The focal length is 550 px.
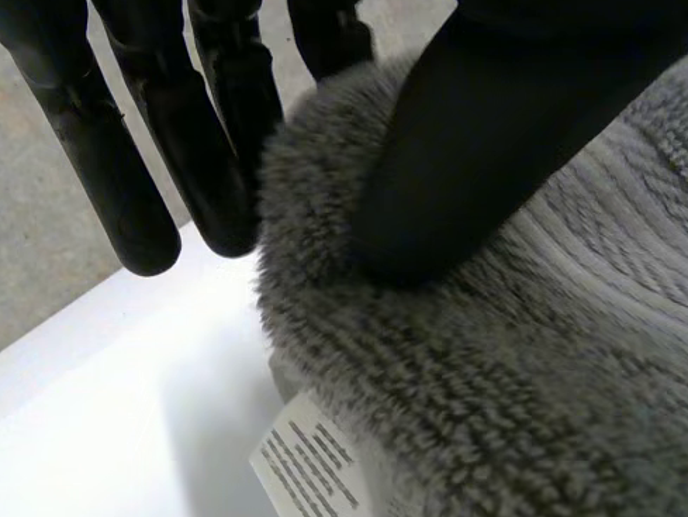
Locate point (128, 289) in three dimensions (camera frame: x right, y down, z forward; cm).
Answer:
(-16.8, 2.4, 42.0)

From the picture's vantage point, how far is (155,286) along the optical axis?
1.313 ft

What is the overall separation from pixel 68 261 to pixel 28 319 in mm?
60

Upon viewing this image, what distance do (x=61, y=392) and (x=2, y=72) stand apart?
26.5cm

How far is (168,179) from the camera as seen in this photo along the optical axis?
1.587 ft

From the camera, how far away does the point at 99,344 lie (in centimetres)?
35.2

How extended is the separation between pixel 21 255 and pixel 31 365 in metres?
0.113

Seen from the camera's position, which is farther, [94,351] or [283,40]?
[283,40]

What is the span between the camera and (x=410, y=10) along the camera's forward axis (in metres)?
0.549

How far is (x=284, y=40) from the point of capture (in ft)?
1.646

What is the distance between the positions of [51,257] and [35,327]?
62 millimetres

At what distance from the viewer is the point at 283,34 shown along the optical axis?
500 mm

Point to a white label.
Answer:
(313,483)

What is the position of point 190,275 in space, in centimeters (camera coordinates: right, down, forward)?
(-11.0, 1.2, 39.1)

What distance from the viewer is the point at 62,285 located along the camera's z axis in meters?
0.464

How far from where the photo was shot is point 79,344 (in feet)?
1.214

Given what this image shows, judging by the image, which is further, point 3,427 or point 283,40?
point 283,40
